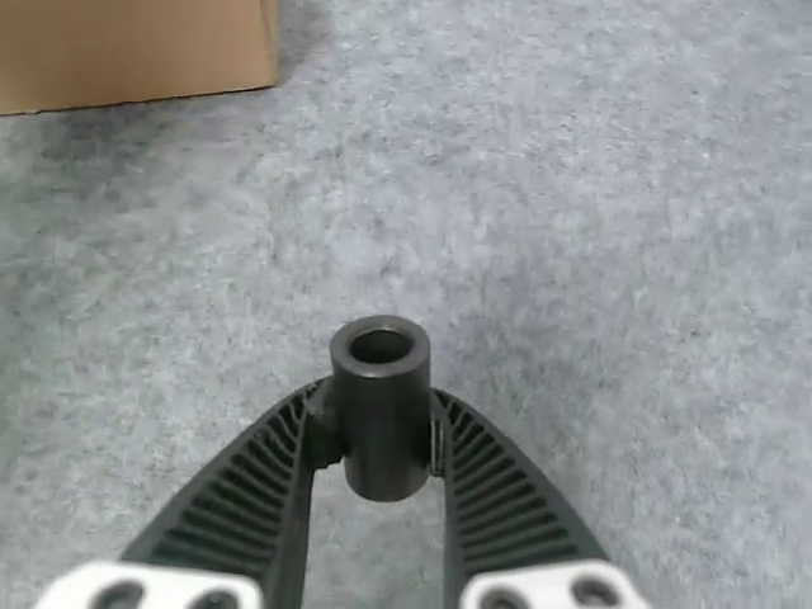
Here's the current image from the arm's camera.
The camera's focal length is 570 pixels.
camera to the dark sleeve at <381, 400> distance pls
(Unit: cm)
Depth: 11.2 cm.

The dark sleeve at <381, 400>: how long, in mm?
Best guess, 41 mm.

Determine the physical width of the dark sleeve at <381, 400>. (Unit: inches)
It measures about 1.0 in.

